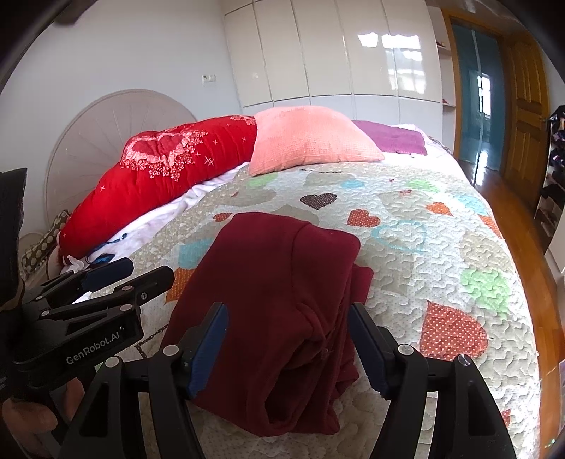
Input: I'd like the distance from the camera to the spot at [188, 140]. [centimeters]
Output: The depth is 62.7 cm.
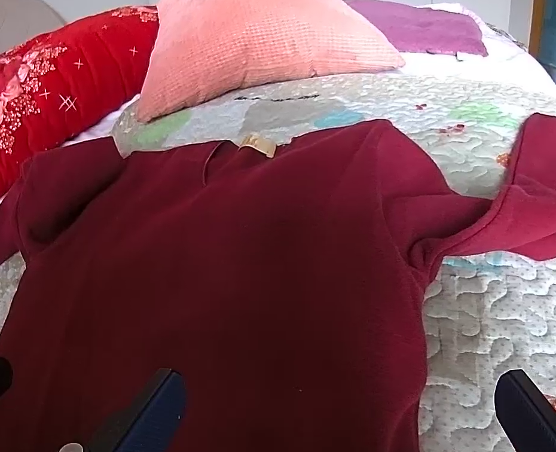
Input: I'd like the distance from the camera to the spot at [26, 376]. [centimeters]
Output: The depth is 20.6 cm.
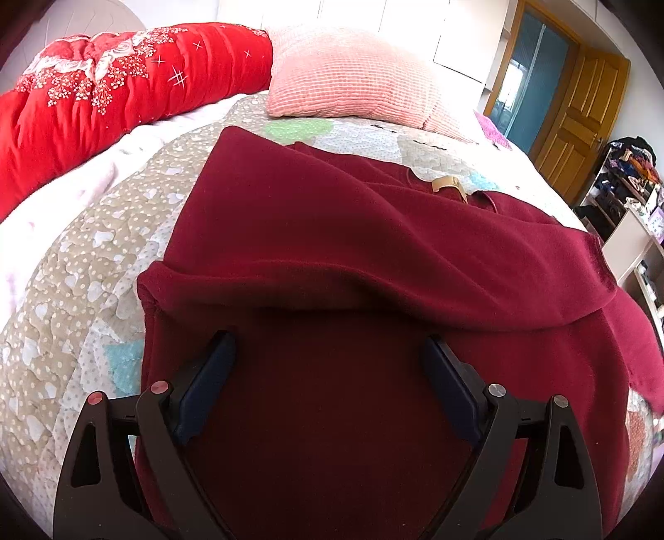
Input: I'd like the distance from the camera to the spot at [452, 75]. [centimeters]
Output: The depth is 127.7 cm.
